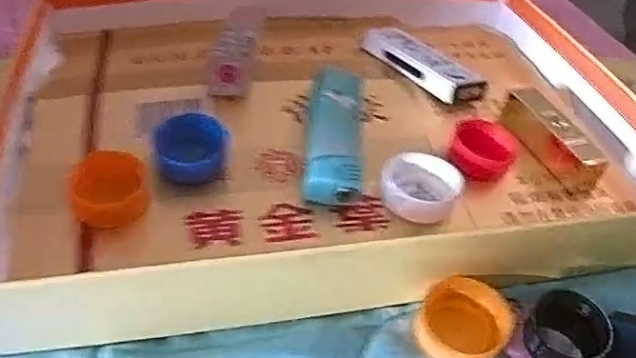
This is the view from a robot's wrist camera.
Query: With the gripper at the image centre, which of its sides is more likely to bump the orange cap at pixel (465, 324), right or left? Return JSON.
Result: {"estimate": "right"}
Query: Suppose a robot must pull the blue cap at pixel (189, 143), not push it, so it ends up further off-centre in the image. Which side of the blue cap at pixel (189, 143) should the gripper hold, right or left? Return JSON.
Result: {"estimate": "left"}
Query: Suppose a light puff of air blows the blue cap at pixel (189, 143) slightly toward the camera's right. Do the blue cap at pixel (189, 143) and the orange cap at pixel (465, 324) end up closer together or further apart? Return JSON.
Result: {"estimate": "closer together"}
